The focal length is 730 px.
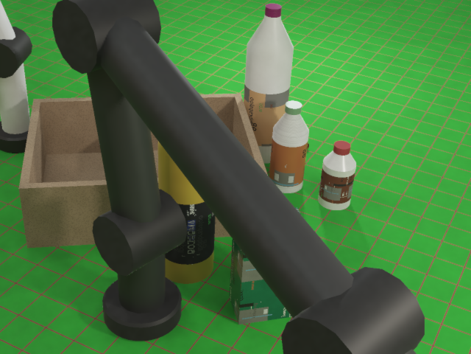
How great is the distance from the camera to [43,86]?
66.65 inches

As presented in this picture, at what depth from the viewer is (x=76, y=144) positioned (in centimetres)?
144.5

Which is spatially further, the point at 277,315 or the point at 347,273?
the point at 277,315

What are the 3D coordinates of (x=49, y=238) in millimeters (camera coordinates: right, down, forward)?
(-308, 102, 1209)

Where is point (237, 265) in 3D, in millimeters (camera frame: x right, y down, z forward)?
(3, 128, 1059)

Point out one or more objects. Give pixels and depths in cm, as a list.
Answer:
- bottle (337,178): 130.4 cm

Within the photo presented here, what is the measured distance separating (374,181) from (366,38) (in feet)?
2.349

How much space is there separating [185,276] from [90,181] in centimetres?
21.5

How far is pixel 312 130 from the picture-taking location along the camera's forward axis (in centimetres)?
158.5

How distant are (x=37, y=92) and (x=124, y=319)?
0.799 metres

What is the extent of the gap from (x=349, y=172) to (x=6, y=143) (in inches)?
26.40

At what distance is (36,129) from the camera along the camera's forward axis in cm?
129.9

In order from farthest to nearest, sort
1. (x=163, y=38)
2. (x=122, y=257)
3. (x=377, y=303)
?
(x=163, y=38)
(x=122, y=257)
(x=377, y=303)

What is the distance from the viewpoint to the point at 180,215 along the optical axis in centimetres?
100.4

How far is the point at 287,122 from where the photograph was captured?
131.6cm

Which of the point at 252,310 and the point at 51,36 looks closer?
the point at 252,310

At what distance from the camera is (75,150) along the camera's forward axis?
57.15 inches

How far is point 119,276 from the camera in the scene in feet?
3.386
